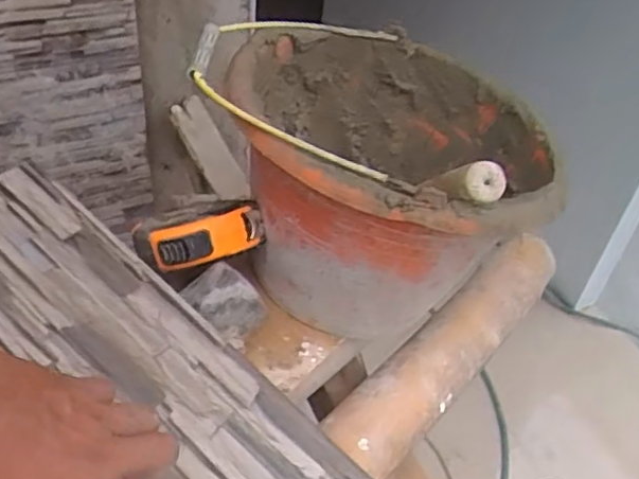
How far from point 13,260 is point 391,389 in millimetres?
336

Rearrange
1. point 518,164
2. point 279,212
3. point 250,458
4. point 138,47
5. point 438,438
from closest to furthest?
point 250,458 < point 279,212 < point 518,164 < point 138,47 < point 438,438

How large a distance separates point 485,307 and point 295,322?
0.718 ft

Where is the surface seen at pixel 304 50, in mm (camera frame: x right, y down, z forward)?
(-14, -180, 646)

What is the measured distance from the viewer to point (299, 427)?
50.4 centimetres

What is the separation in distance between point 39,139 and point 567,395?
7.286ft

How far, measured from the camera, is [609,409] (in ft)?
8.250

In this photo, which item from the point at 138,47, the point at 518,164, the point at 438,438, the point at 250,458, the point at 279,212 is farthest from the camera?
the point at 438,438

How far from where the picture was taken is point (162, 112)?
1033 millimetres

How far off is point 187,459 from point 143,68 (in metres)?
0.652

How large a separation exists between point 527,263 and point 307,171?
0.406m

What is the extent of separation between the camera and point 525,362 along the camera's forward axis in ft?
8.669

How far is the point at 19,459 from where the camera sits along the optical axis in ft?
0.974

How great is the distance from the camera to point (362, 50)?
2.211 feet

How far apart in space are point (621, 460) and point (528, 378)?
41.2 cm

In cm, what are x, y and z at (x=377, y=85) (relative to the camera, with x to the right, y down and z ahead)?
(6.0, -15.7, 69.3)

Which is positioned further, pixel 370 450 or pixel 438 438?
pixel 438 438

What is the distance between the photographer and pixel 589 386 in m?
2.597

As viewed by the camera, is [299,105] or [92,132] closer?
[299,105]

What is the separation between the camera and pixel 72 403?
333 millimetres

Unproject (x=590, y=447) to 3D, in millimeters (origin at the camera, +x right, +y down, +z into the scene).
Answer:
(951, 730, 2403)

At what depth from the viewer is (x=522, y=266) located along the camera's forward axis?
2.567 ft

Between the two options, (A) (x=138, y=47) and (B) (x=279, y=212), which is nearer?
(B) (x=279, y=212)
